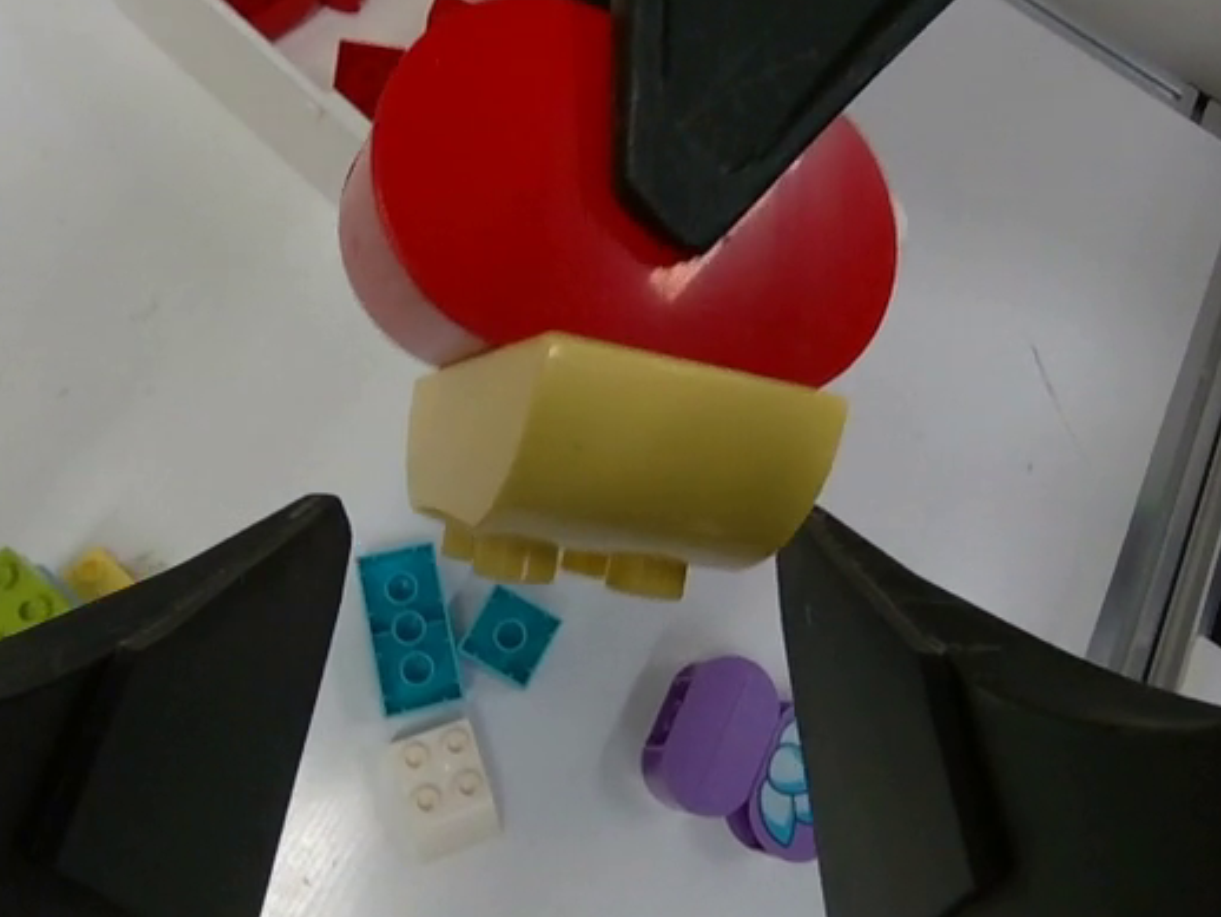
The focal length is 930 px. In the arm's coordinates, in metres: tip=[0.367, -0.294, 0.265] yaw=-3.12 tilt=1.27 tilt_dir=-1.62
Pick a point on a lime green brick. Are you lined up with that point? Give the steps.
Lime green brick: pixel (8, 597)
Spot straight below the gripper: (549, 526)
Error right in the image ≈ -0.148 m
Error up in the image ≈ 0.016 m, ignoring height (the point only appears below the landing spot because of the viewpoint)
Image right, in the arm's axes = (cos(yaw), sin(yaw)) = (cos(-3.12), sin(-3.12)) = (-1.000, -0.022)
Image up, in the arm's axes = (-sin(yaw), cos(yaw)) = (0.022, -1.000)
Move = error right × image right + error up × image up = -0.148 × (-1.000, -0.022) + 0.016 × (0.022, -1.000) = (0.148, -0.013) m
New position = tip + move = (0.367, -0.294) + (0.148, -0.013) = (0.515, -0.307) m
Length of the move = √(0.148² + (-0.013)²) = 0.149 m
Lined up (within 0.02 m)? 0.149 ≥ 0.02, so no
